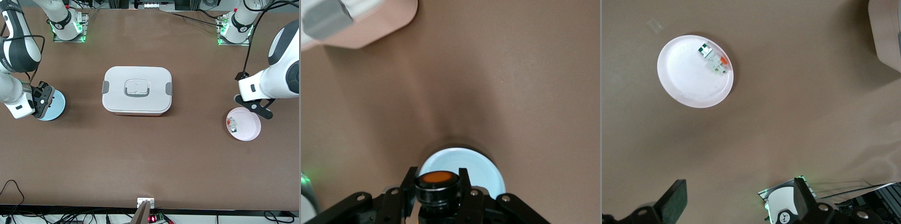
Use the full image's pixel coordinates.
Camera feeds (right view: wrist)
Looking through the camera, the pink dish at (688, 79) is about 46.9 cm away.
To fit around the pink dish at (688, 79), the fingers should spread 18.7 cm.
